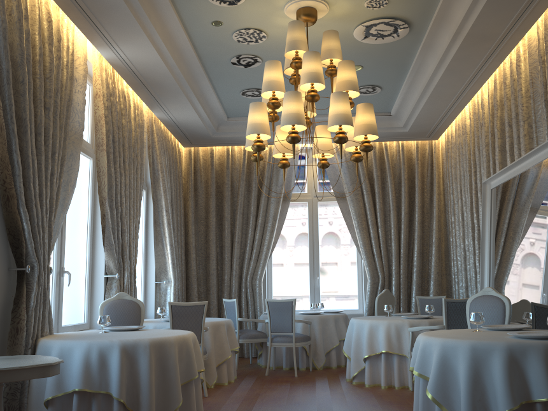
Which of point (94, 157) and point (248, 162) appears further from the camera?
point (248, 162)

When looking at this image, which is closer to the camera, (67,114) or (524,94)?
(67,114)

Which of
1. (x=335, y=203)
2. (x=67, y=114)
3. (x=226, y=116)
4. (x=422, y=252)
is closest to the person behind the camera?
(x=67, y=114)

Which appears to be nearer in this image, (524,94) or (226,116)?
(524,94)

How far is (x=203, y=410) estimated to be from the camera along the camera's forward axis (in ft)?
19.1

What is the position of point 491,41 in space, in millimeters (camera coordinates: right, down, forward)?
(2536, -1909, 6575)

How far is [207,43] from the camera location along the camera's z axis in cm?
713

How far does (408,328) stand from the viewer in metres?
7.03

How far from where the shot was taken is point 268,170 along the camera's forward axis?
11.0 metres

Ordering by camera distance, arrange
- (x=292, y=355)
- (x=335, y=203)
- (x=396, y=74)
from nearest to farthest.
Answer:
(x=396, y=74), (x=292, y=355), (x=335, y=203)

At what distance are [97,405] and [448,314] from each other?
3969 millimetres

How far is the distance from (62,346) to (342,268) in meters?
13.3

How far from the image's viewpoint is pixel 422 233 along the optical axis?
10588 millimetres

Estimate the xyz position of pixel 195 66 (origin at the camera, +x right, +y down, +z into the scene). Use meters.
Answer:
(-1.08, -1.90, 7.72)

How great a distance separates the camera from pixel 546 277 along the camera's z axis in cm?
547

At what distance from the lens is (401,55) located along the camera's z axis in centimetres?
755

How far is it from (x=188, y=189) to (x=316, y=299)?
3294mm

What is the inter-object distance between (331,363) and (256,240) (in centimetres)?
287

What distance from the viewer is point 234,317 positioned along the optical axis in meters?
9.07

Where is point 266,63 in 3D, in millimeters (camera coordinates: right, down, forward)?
(-72, -1468, 5861)

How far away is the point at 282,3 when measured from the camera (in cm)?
616

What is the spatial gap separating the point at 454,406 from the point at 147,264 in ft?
21.4

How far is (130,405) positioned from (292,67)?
3.62 metres
